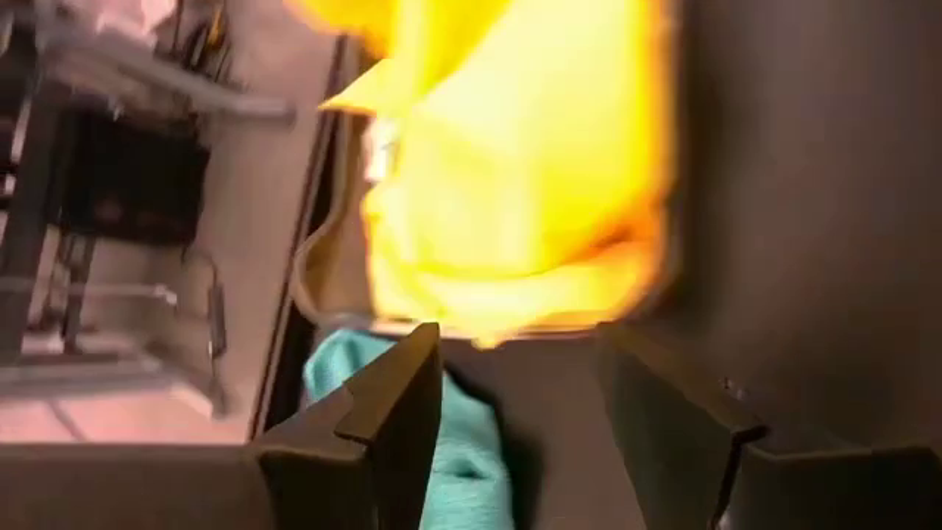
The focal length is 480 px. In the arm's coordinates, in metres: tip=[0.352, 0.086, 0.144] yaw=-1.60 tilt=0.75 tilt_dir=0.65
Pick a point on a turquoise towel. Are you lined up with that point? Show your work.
Turquoise towel: pixel (468, 480)
Going straight down, the gripper lands at: (651, 362)
Offset right in the image ≈ -0.087 m
Offset up in the image ≈ -0.058 m
Image right, in the arm's axes = (cos(yaw), sin(yaw)) = (cos(-1.60), sin(-1.60)) = (-0.029, -1.000)
Image up, in the arm's axes = (-sin(yaw), cos(yaw)) = (1.000, -0.029)
Move = offset right × image right + offset up × image up = -0.087 × (-0.029, -1.000) + (-0.058) × (1.000, -0.029) = (-0.055, 0.089) m
Goal = tip + move = (0.352, 0.086) + (-0.055, 0.089) = (0.297, 0.175) m
Distance to move = √((-0.055)² + 0.089²) = 0.105 m
Lined up (within 0.02 m)? 0.105 ≥ 0.02, so no
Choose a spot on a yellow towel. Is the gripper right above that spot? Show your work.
Yellow towel: pixel (515, 86)
Going straight down, the gripper lands at: (651, 362)
Offset right in the image ≈ -0.011 m
Offset up in the image ≈ 0.086 m
Image right, in the arm's axes = (cos(yaw), sin(yaw)) = (cos(-1.60), sin(-1.60)) = (-0.029, -1.000)
Image up, in the arm's axes = (-sin(yaw), cos(yaw)) = (1.000, -0.029)
Move = offset right × image right + offset up × image up = -0.011 × (-0.029, -1.000) + 0.086 × (1.000, -0.029) = (0.086, 0.009) m
Goal = tip + move = (0.352, 0.086) + (0.086, 0.009) = (0.438, 0.095) m
Distance to move = √(0.086² + 0.009²) = 0.086 m
Lined up (within 0.02 m)? 0.086 ≥ 0.02, so no
